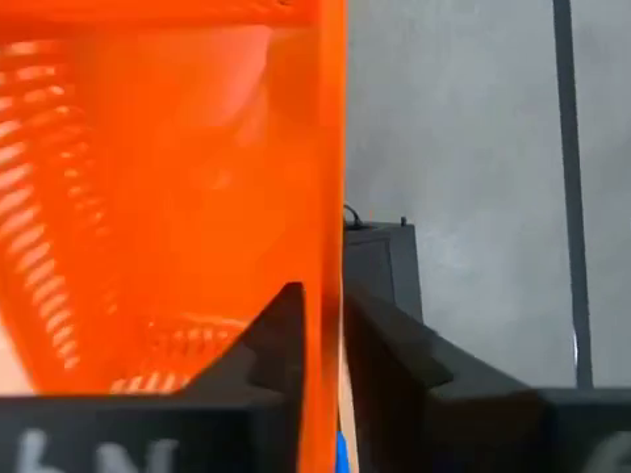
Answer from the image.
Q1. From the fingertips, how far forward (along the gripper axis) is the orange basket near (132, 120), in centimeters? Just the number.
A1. 10.8

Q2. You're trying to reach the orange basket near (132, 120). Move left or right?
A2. left

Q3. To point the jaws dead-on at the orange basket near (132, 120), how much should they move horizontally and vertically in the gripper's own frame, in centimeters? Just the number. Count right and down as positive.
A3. (-8.2, -3.8)

